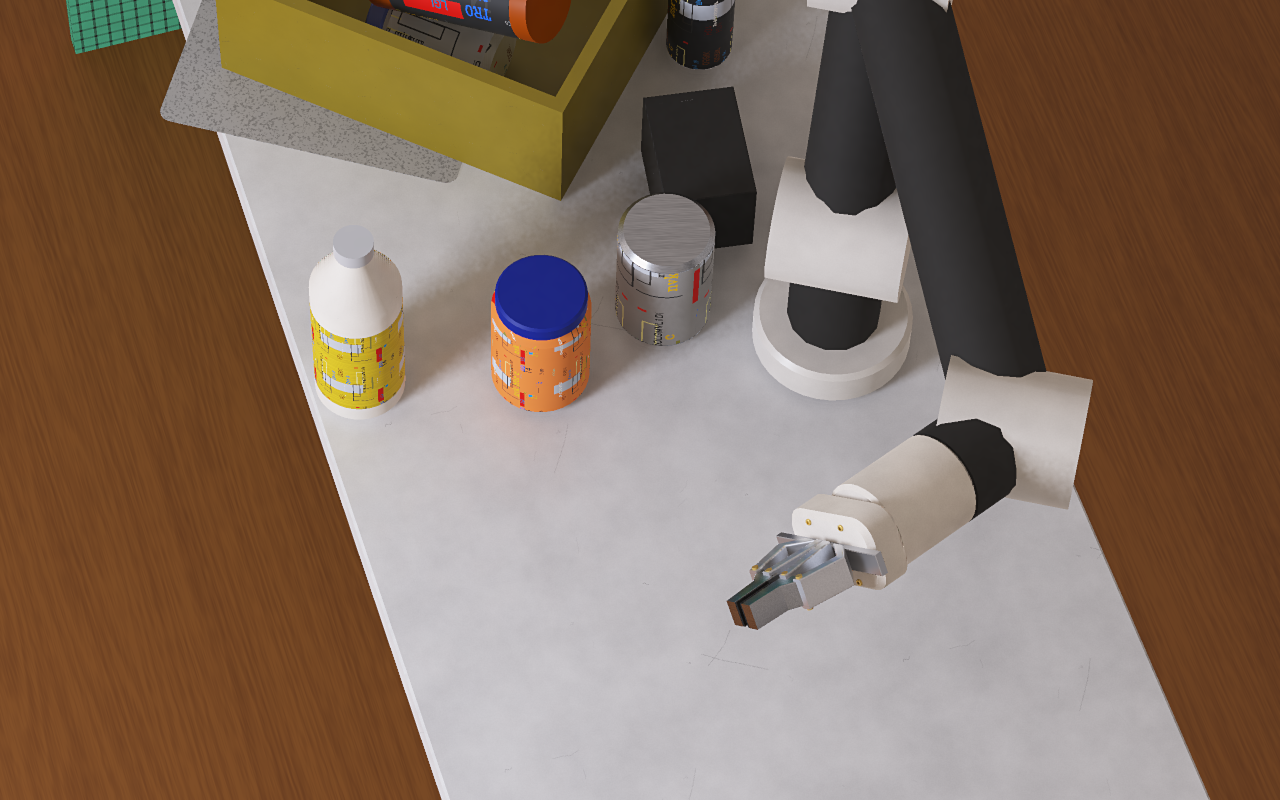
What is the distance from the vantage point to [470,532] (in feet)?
11.439

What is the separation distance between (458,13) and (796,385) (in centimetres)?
39.0

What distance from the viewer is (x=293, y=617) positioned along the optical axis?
431.9 cm

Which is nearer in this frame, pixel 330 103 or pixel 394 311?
pixel 394 311

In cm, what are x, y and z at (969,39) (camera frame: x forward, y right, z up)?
(469.1, 33.4, 36.5)

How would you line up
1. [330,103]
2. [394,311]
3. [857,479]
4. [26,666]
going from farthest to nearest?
[26,666] → [330,103] → [394,311] → [857,479]

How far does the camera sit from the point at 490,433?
353.3cm

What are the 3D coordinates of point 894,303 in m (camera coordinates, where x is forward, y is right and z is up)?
(3.563, 0.196, 0.074)

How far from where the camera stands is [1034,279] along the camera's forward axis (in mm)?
4539

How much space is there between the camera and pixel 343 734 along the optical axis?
4256 millimetres

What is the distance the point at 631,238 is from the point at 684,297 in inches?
2.51

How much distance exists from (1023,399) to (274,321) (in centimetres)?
141.2

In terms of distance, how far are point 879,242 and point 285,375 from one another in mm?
1171

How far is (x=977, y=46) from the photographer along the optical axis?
15.375 ft

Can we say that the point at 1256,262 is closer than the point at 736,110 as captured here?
No

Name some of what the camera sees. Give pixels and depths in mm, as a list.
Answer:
- bottle [357, 327]: 3426 mm
- jar [540, 333]: 3448 mm

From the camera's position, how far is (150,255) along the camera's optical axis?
4528 millimetres

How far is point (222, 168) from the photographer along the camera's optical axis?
15.040ft
